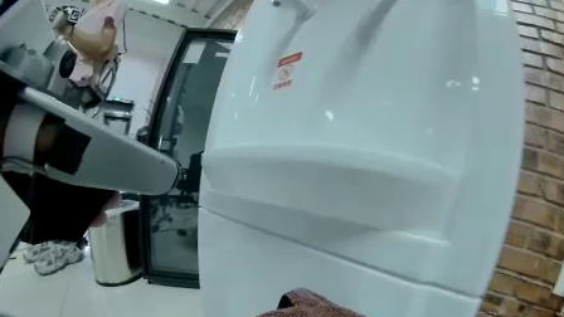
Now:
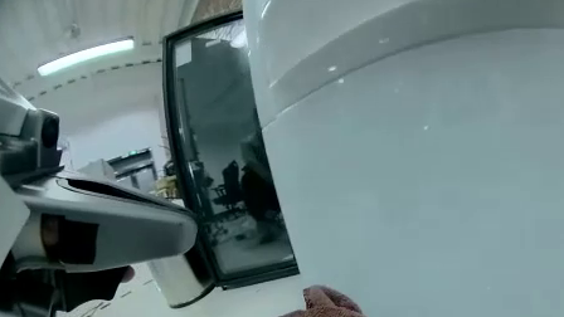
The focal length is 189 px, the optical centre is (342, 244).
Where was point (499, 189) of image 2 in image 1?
[271, 307]
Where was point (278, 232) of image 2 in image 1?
hidden
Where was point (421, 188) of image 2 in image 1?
[248, 292]
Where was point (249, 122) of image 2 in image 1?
hidden
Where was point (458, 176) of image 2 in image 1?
[259, 295]
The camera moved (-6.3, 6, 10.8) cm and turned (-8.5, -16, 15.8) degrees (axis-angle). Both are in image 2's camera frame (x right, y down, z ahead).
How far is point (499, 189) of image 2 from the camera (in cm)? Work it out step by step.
Match in image 1: (271, 307)
Lens distortion: too large to triangulate
Estimated depth ≈ 6.0 cm
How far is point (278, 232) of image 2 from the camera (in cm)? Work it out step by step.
Match in image 1: hidden, so can't triangulate
Estimated depth ≈ 66.5 cm
